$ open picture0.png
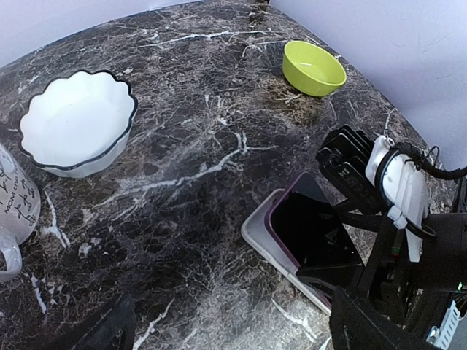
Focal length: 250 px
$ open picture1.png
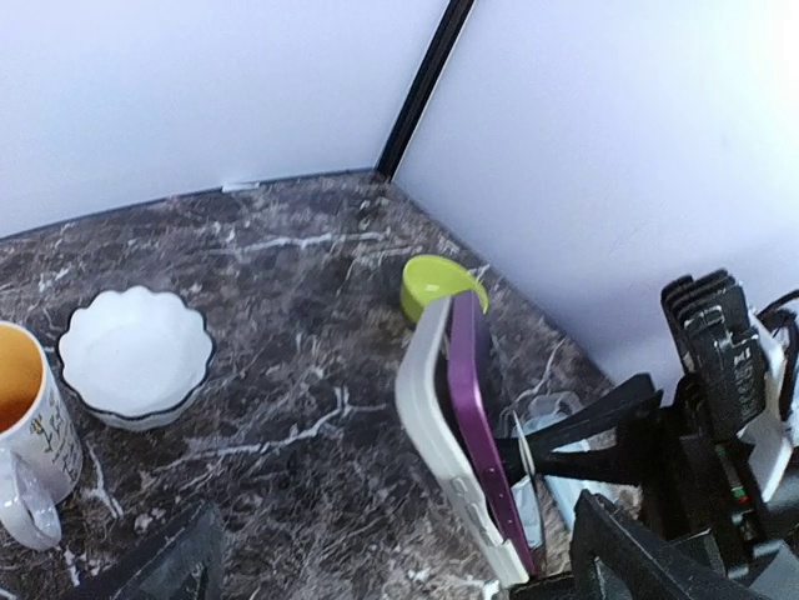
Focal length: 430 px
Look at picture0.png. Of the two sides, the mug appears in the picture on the left.
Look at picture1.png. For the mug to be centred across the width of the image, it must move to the right.
